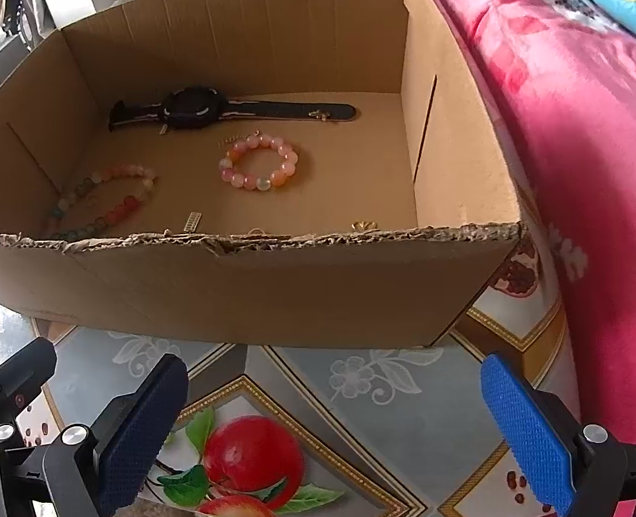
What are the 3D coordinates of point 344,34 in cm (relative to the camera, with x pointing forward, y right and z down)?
(23.5, 1.8, -16.7)

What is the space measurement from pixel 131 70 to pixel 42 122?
0.090 meters

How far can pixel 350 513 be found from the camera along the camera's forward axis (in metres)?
0.141

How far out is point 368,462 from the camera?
0.153 m

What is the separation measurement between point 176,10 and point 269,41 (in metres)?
0.079

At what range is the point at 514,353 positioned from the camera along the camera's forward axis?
17.1 centimetres

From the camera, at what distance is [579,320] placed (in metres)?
0.211

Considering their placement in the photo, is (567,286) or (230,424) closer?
(230,424)

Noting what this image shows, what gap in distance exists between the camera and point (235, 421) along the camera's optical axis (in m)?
0.167

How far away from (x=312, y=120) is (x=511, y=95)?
0.684 feet

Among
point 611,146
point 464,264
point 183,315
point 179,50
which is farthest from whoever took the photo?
point 179,50

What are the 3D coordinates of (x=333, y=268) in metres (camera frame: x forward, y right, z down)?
(0.098, 0.004, 0.003)

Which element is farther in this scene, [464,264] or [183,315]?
[183,315]

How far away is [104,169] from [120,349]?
0.512ft

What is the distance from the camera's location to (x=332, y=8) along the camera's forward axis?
0.710ft

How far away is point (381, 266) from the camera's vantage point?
96 mm

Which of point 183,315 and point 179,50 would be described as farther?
point 179,50

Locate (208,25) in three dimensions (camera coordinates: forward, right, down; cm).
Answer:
(23.0, -8.7, -17.8)

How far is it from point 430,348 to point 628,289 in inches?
5.79

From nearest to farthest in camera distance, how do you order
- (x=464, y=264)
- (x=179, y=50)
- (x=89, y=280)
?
(x=464, y=264)
(x=89, y=280)
(x=179, y=50)

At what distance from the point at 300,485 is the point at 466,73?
190 mm

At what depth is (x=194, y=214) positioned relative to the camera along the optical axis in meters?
0.228

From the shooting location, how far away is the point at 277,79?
27.4cm
